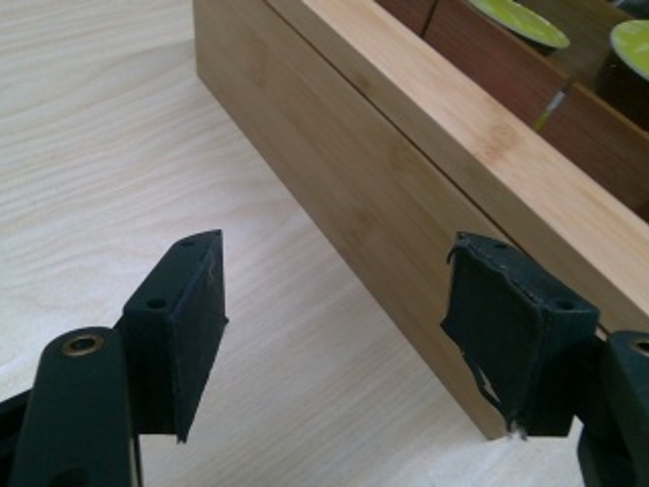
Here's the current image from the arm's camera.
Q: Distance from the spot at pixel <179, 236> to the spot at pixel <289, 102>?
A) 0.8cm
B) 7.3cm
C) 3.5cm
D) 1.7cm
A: B
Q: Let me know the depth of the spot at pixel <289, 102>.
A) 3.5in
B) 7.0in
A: B
